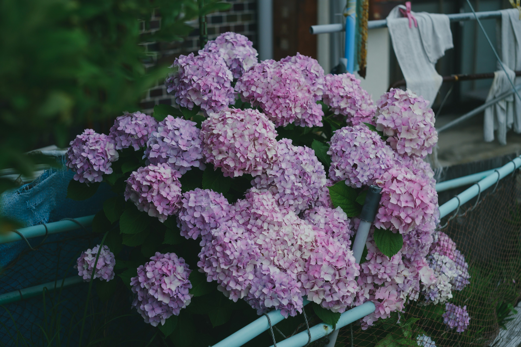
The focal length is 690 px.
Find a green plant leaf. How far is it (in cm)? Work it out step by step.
Position in the image: (345, 199)
Edges: (334, 185), (358, 214)
Size in the image = √((358 - 334)² + (214 - 185)²) = 38 px
True size ≈ 9.0 cm
Distance from the camera = focal length · true size / size in the image = 690 · 9.0 / 38 = 163.4 cm
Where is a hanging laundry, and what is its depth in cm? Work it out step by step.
Position in the image: (419, 47)
Edges: (408, 1), (431, 103)
Size in the image = √((431 - 408)² + (103 - 1)²) = 105 px
True size ≈ 40.8 cm
Distance from the camera = focal length · true size / size in the image = 690 · 40.8 / 105 = 268.1 cm
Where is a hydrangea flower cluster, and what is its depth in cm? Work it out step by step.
Position in the image: (281, 94)
Edges: (245, 72), (321, 119)
Size in the image = √((321 - 245)² + (119 - 72)²) = 89 px
True size ≈ 21.7 cm
Distance from the camera = focal length · true size / size in the image = 690 · 21.7 / 89 = 168.2 cm
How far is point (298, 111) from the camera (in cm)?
167.1
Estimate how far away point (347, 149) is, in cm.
163.8
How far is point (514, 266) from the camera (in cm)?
235.4
